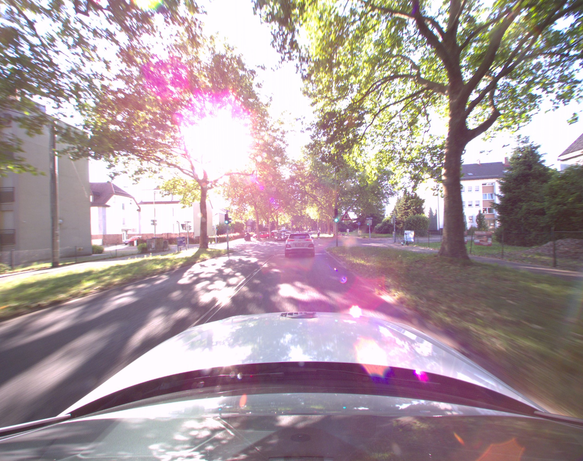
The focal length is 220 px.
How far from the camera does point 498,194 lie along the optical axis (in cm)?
1937

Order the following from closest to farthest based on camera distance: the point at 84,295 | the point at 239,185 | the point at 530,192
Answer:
the point at 84,295 → the point at 530,192 → the point at 239,185

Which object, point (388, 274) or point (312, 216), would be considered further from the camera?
point (312, 216)

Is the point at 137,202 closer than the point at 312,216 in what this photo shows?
Yes

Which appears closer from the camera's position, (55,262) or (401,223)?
(55,262)

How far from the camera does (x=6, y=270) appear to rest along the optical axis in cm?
1066

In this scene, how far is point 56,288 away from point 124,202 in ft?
162

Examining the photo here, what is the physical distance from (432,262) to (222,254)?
1288 cm

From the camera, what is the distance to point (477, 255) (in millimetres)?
13028

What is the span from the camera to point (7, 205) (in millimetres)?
14220

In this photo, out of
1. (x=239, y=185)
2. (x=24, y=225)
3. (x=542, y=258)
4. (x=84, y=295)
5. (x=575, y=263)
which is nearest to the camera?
(x=84, y=295)

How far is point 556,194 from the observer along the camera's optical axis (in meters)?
15.0

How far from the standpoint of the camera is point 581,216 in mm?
13023

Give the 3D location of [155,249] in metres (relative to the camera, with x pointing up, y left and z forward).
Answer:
(-1.94, 13.40, 20.86)

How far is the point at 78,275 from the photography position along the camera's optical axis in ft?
25.9

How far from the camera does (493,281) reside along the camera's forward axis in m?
5.28

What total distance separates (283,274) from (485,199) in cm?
4941

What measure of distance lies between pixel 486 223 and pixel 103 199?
232 feet

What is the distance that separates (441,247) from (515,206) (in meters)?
16.0

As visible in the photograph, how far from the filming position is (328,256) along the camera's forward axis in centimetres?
1311

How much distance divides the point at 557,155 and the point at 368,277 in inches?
956

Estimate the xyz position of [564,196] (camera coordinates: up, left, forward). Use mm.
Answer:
(2068, -17297, 14014)

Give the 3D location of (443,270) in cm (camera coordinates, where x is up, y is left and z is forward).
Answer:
(-125, -454, 671)
